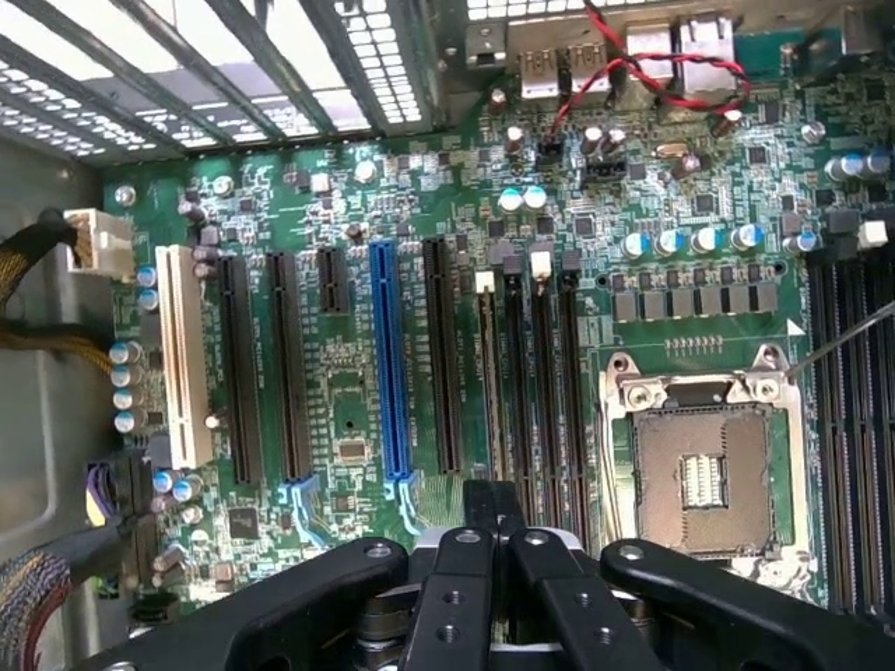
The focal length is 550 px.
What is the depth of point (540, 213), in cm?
21.3
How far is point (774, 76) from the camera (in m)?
0.205
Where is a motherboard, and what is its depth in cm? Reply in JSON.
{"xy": [361, 327], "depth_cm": 22.0}
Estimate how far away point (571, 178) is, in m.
0.212
